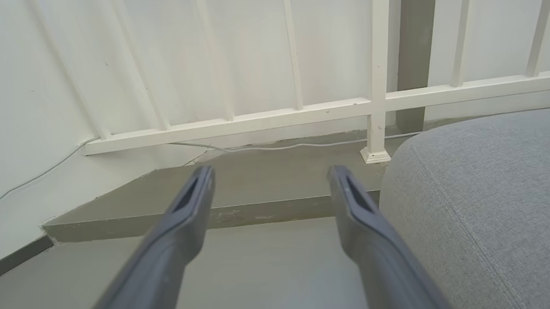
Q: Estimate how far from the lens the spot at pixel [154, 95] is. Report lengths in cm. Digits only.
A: 75.4
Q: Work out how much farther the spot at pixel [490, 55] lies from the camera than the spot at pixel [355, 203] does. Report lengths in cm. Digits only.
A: 73.4
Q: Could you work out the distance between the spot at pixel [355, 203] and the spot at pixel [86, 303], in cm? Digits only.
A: 81.0
